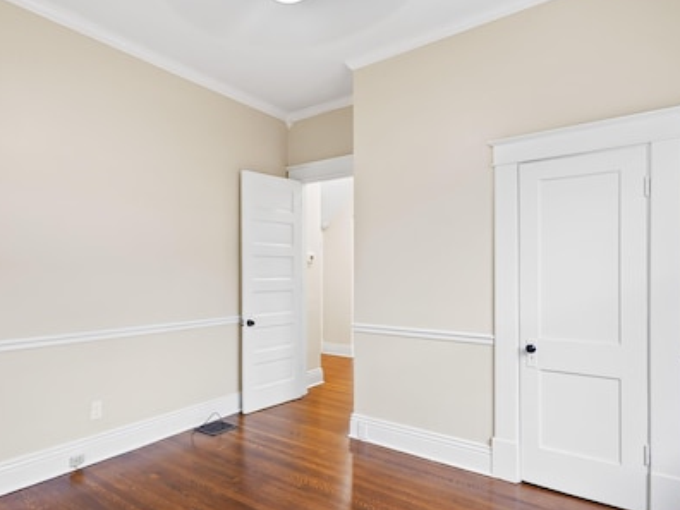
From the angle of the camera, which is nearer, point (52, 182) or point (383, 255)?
point (52, 182)

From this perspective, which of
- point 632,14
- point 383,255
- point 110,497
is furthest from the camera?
point 383,255

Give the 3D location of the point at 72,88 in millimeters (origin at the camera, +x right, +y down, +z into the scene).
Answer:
(-1805, -1126, 2707)

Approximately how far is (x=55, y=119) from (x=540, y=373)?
3443mm

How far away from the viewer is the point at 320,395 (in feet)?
15.2

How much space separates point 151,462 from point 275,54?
311 centimetres

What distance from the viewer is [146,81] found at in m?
3.21

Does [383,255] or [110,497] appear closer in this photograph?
[110,497]

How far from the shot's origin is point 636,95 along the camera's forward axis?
9.00 ft

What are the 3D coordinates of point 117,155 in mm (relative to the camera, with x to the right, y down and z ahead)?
(-1632, -729, 2978)

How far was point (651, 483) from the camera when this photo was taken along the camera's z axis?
2601mm

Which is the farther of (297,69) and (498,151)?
(297,69)

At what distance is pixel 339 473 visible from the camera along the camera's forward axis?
9.43 feet

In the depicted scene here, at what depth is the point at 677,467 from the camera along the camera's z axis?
8.42 feet

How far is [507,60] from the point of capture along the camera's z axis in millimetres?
3087

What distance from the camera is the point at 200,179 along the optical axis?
3655 millimetres

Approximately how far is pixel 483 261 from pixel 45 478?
3.13 m

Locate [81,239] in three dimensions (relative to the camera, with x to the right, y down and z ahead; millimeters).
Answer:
(-1763, -107, 2720)

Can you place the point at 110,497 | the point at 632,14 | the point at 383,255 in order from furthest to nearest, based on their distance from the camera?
the point at 383,255 > the point at 632,14 > the point at 110,497

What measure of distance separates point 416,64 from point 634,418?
2.59 metres

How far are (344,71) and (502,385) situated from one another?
2660mm

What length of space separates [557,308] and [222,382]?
8.65 feet

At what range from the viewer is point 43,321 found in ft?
8.18
